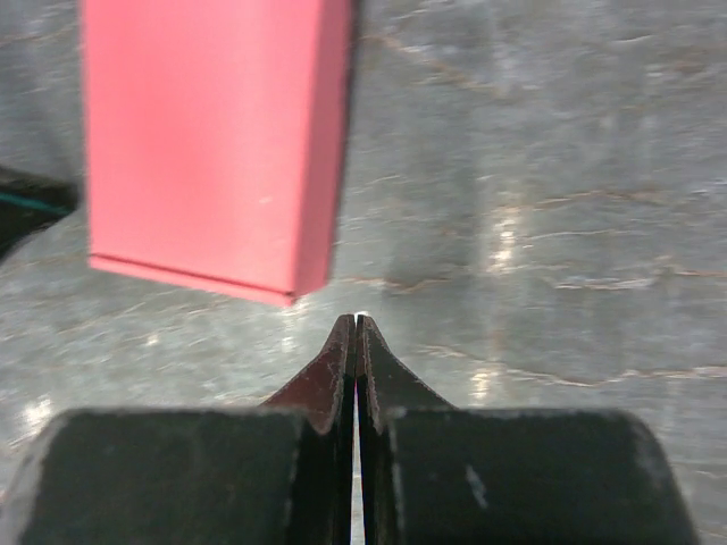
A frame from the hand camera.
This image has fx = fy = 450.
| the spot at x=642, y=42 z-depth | 5.5 inches |
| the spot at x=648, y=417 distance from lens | 6.7 inches |
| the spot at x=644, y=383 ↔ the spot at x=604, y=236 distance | 2.4 inches |
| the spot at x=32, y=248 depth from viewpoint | 7.9 inches |
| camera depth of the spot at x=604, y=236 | 6.1 inches |
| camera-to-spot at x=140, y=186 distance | 6.0 inches |
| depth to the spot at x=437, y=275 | 6.7 inches |
